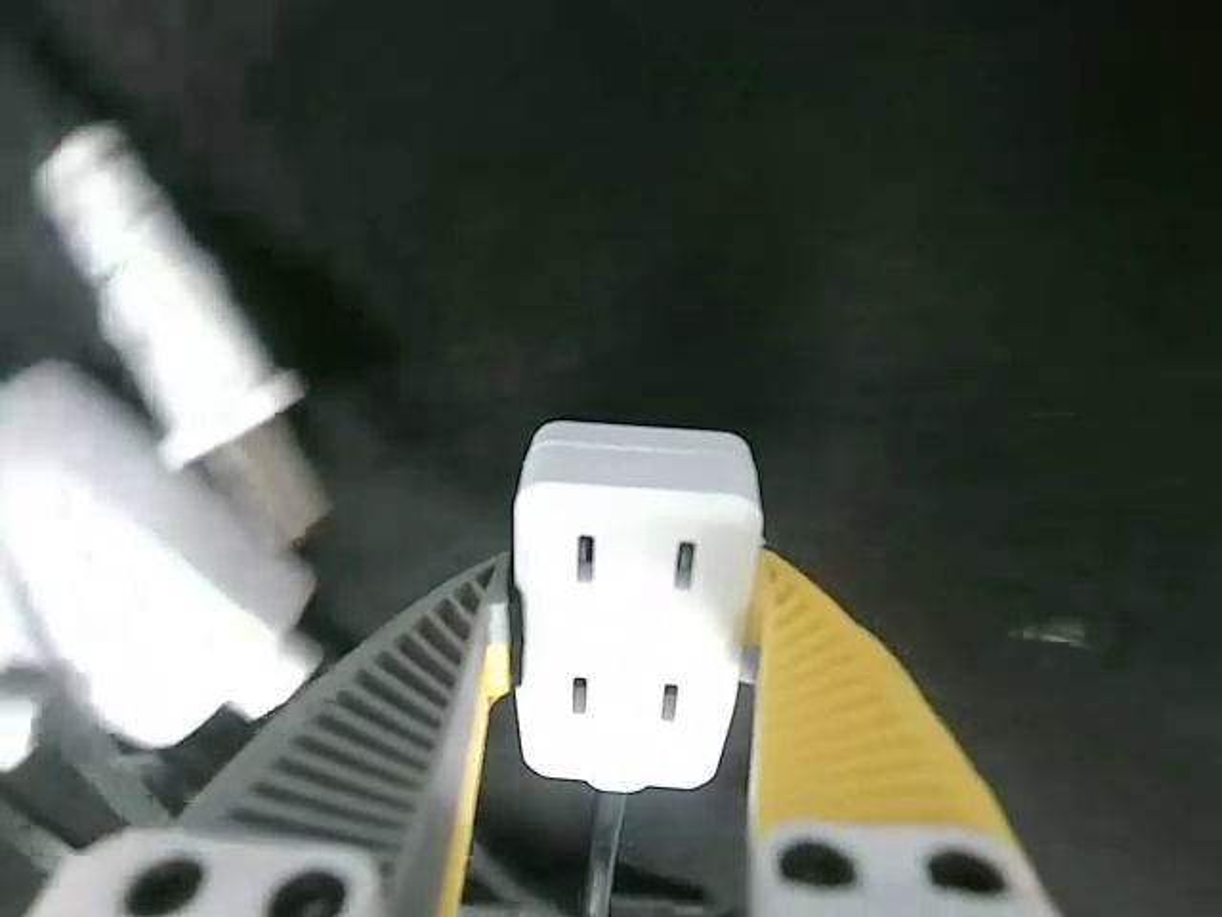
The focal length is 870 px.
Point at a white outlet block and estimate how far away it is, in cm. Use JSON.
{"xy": [640, 505], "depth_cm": 10.5}
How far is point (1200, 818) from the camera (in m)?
0.17
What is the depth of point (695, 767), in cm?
12.2
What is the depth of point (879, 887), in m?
0.07
